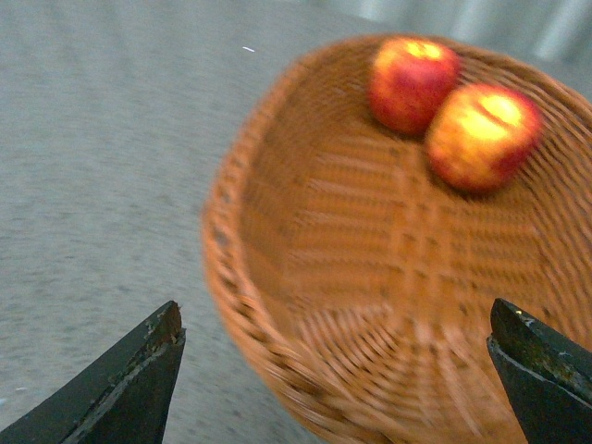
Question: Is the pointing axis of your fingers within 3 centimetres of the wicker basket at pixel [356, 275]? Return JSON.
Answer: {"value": false}

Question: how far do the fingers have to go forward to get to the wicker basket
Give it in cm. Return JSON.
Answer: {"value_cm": 11.1}

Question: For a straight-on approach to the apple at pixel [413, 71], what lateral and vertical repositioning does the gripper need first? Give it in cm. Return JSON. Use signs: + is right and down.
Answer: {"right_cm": 8.1, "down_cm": -3.3}

